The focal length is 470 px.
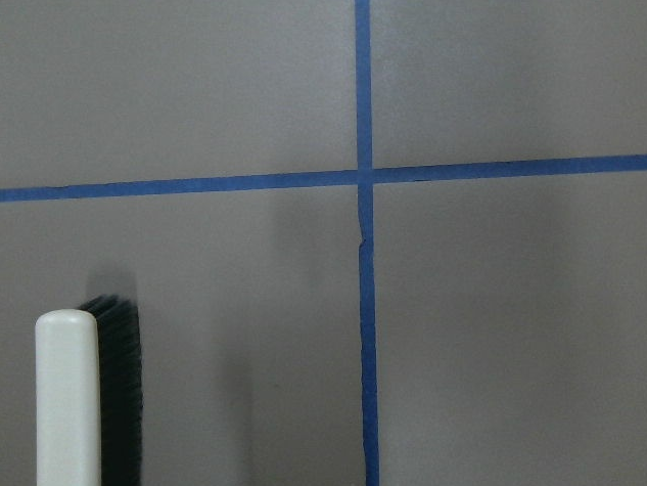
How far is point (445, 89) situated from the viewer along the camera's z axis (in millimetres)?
309

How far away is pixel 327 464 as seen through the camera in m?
0.307

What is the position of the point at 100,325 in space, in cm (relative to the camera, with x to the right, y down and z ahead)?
(-15.7, 5.8, 33.4)

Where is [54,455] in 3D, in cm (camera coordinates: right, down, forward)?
(-15.7, 12.4, 27.6)

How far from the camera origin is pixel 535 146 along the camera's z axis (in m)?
0.298

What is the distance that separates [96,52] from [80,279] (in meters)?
0.169

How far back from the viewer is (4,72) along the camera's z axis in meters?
0.365

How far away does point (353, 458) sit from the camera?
0.305 m

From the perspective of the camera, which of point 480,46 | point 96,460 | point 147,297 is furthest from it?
point 147,297

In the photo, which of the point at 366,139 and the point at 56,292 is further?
the point at 56,292

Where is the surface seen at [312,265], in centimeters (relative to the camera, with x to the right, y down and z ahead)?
(-0.8, 1.5, 31.7)

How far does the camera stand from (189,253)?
0.331 m

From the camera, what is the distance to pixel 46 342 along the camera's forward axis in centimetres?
28.1

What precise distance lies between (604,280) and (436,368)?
0.378ft

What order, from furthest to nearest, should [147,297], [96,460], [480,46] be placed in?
1. [147,297]
2. [480,46]
3. [96,460]

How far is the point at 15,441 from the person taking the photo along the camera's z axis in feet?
1.128

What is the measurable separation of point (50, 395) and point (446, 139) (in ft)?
0.947

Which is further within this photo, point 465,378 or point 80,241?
point 80,241

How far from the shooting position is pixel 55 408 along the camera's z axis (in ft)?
0.912

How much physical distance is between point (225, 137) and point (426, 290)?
173 millimetres

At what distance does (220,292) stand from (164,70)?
16.6 cm

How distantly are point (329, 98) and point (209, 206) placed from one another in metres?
0.111

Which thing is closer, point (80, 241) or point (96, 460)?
point (96, 460)
